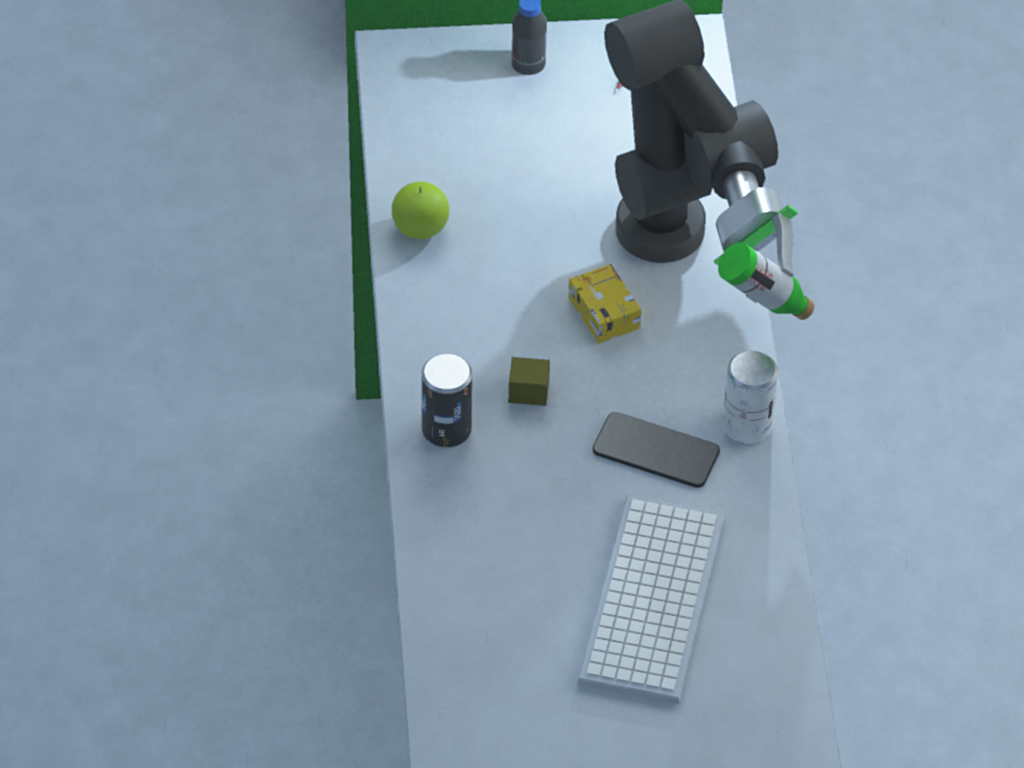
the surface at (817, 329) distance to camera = 6.49 m
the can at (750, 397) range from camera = 5.07 m
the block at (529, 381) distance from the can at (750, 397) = 0.30 m
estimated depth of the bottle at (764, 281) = 5.02 m
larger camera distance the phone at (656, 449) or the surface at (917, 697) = the surface at (917, 697)
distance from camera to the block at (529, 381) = 5.15 m
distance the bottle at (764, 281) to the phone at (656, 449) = 0.28 m
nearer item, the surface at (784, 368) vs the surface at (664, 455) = the surface at (664, 455)
